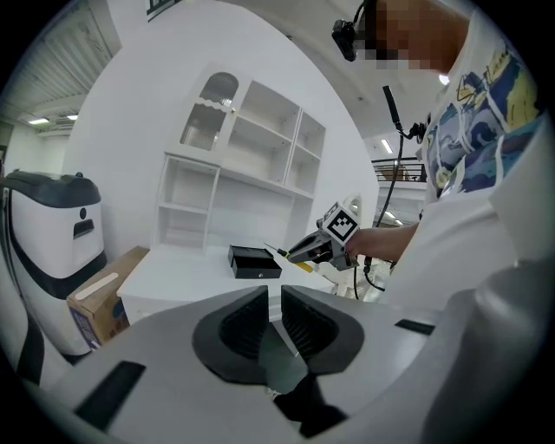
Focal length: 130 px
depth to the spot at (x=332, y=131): 1223 mm
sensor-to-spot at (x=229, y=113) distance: 556 mm
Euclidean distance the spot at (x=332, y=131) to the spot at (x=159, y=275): 1834 mm
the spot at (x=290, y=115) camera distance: 842 mm
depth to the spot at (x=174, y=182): 672 mm
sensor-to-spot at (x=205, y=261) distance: 612 mm
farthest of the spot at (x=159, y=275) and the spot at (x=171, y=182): the spot at (x=171, y=182)
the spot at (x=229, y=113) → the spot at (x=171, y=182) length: 500 mm
